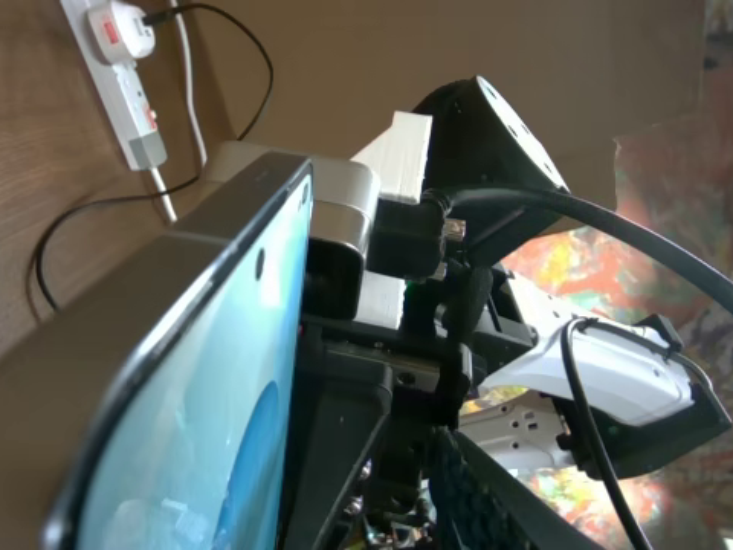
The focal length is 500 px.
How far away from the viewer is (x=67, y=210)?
14.35 inches

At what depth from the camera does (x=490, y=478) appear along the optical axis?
74 mm

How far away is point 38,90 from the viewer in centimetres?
35.8

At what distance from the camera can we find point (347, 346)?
0.521ft

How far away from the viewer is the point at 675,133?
7.650ft

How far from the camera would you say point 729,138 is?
7.716 feet

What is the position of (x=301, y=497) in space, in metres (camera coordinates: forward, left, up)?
(0.120, 0.016, -0.054)

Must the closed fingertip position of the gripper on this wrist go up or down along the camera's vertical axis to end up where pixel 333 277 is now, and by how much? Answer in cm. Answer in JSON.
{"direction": "up", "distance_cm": 3.3}

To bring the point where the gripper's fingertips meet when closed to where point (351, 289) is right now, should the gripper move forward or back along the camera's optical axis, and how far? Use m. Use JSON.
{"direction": "forward", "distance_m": 0.024}

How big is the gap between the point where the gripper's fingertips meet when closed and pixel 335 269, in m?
0.039

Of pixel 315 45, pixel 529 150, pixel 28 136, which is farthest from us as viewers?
pixel 315 45

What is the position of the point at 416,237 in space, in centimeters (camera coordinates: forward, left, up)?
(10.8, -1.0, 0.8)

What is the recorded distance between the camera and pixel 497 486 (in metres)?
0.071

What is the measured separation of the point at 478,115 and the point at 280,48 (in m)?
0.670

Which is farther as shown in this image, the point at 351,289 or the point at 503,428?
the point at 503,428

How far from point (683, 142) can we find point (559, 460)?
7.915 ft

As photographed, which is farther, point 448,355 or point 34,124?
point 34,124

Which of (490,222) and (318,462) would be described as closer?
(318,462)

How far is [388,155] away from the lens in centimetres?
11.6

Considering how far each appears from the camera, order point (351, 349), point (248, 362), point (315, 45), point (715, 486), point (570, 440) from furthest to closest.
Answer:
1. point (715, 486)
2. point (315, 45)
3. point (570, 440)
4. point (351, 349)
5. point (248, 362)

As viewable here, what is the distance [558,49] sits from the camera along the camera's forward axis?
77.1 cm

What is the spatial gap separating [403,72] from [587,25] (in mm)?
275

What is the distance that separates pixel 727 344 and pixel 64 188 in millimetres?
3035

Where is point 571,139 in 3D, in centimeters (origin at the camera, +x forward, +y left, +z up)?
(82.9, -32.9, 21.8)

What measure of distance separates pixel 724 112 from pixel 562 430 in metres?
2.504

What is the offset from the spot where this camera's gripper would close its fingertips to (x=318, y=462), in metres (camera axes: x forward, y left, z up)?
(0.032, 0.003, -0.014)

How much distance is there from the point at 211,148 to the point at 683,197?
7.914ft
